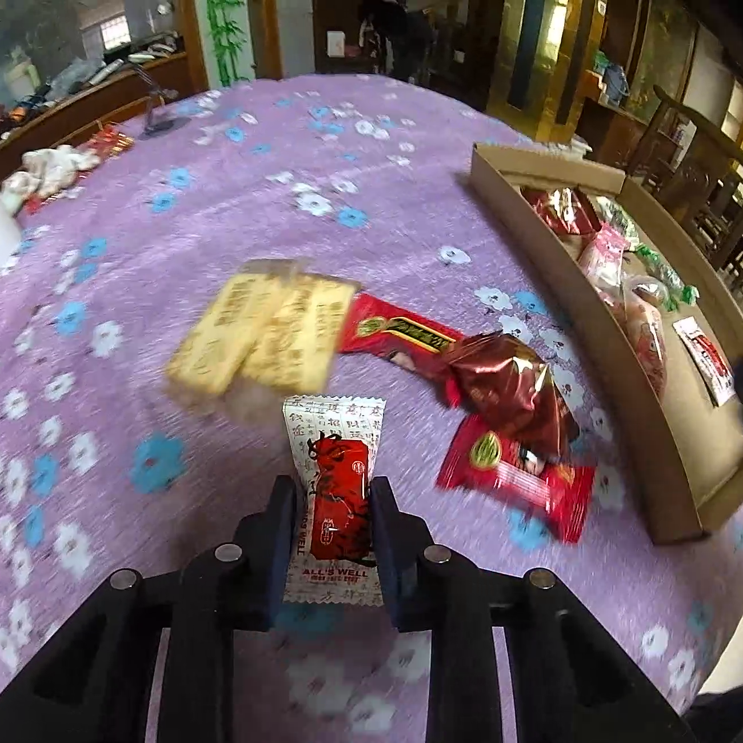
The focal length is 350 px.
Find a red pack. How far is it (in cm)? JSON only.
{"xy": [398, 335], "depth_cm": 14.5}
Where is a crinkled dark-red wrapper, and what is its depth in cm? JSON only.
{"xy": [506, 383], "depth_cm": 12.5}
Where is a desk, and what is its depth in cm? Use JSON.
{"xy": [277, 189], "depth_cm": 23.1}
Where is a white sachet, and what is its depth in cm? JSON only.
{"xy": [335, 457], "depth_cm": 11.6}
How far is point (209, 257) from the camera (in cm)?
19.3
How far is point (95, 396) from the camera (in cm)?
15.1
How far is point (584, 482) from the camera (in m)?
0.113
